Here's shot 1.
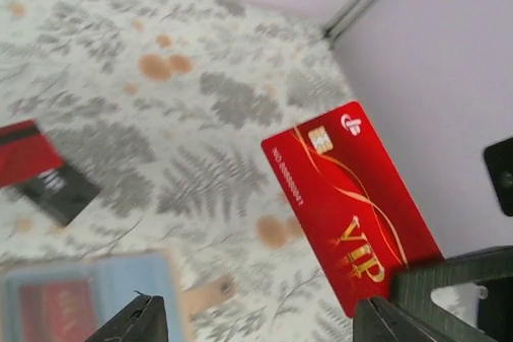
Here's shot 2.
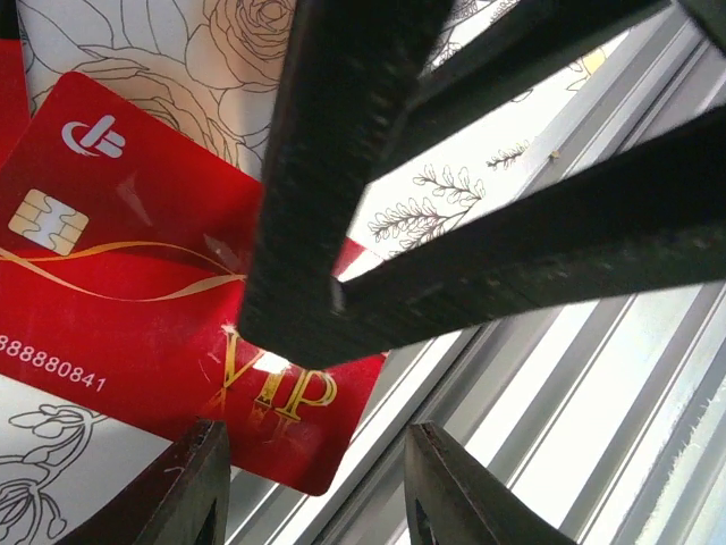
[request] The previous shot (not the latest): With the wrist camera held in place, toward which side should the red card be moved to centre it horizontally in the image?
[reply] Left
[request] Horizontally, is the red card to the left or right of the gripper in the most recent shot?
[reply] Left
